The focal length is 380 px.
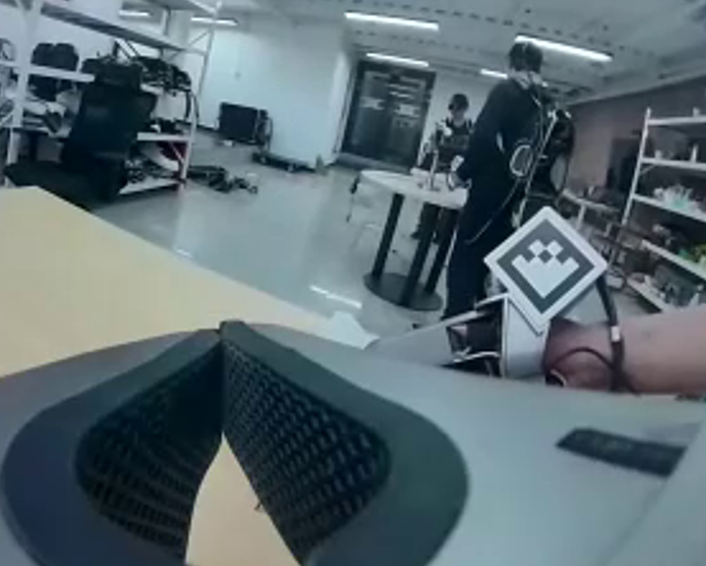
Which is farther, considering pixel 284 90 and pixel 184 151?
pixel 284 90

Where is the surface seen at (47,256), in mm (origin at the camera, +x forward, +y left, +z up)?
(492, 474, 9)

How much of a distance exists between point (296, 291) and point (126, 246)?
1.77 metres

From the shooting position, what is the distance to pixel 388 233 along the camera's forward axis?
2.85 m

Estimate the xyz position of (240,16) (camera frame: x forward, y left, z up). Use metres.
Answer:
(4.140, 1.322, 3.521)

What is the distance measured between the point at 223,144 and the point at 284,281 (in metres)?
3.30

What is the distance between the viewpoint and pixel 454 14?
432.3cm

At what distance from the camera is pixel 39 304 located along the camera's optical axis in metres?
0.40

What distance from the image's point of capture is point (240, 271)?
2.39 meters

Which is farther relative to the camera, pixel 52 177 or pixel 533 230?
pixel 52 177

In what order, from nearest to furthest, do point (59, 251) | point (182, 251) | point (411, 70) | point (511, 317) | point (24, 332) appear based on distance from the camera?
1. point (511, 317)
2. point (24, 332)
3. point (59, 251)
4. point (182, 251)
5. point (411, 70)

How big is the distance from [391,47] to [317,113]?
4.506 ft

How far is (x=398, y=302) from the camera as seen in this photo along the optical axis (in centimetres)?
265.7

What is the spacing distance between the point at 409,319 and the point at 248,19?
430.9 cm

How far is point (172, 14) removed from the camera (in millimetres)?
2718

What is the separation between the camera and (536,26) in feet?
14.27

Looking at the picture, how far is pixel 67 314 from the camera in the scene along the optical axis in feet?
1.36

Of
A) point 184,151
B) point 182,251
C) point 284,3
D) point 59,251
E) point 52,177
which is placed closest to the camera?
point 59,251

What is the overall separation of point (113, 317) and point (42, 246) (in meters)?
0.22

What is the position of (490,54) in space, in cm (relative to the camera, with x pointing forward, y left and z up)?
(462.4, -200.5, 279.1)

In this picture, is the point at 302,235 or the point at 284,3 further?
the point at 284,3

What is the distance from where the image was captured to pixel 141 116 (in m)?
1.71

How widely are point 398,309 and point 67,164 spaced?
218.9 cm
